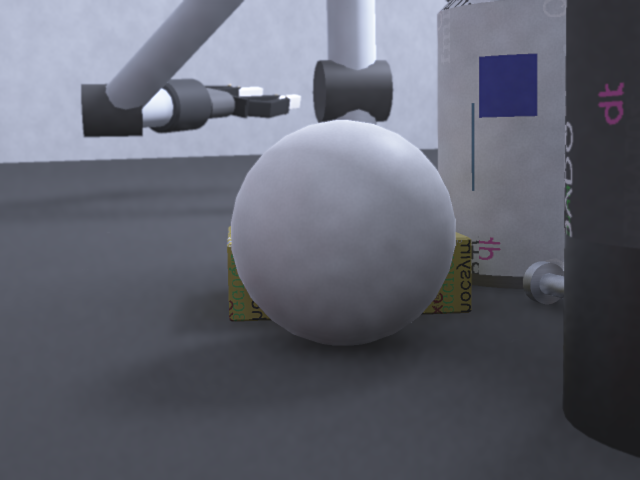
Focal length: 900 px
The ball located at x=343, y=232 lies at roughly 23.7 centimetres from the camera.
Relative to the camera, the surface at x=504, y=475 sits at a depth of 16.4 centimetres.
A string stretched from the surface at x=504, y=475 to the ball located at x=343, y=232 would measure 9.0 centimetres.
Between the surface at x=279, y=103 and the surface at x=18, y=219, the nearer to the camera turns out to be the surface at x=18, y=219.
